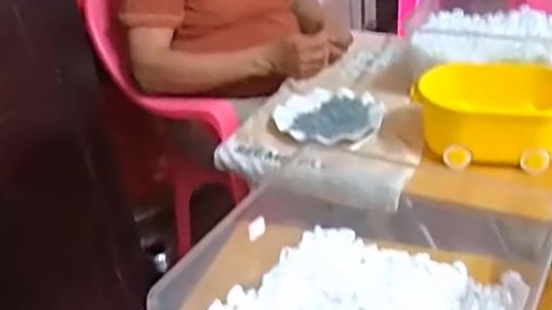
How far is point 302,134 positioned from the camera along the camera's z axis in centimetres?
99.6

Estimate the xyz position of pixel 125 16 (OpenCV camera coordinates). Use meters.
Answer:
(-0.284, -0.265, 1.192)

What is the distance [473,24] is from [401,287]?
73.0cm

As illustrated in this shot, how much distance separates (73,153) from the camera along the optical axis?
36.67 inches

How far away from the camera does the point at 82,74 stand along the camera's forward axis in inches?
36.01

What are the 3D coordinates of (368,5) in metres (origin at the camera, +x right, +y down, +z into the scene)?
(0.416, -0.666, 2.696)

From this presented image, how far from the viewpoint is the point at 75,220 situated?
969mm

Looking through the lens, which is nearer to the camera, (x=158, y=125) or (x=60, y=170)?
(x=60, y=170)

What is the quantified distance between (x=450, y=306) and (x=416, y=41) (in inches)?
22.32

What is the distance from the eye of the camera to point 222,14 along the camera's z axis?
1.283m

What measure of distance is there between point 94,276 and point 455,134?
618 mm

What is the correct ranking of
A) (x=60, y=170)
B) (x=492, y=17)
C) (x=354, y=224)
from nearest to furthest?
(x=60, y=170) < (x=354, y=224) < (x=492, y=17)

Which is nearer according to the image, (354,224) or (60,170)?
(60,170)

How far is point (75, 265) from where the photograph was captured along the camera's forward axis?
3.237ft

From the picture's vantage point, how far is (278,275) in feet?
2.196

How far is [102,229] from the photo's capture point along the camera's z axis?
1.013 m

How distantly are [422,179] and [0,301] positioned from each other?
625 millimetres

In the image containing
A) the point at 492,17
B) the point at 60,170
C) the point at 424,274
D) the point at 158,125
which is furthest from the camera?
the point at 158,125

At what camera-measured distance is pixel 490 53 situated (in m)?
1.066

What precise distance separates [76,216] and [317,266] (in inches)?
17.78

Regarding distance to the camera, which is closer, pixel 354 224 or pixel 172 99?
pixel 354 224

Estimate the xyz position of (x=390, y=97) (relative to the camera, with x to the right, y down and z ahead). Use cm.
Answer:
(20.7, -10.2, 108.2)

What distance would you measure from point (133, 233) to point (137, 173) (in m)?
0.632
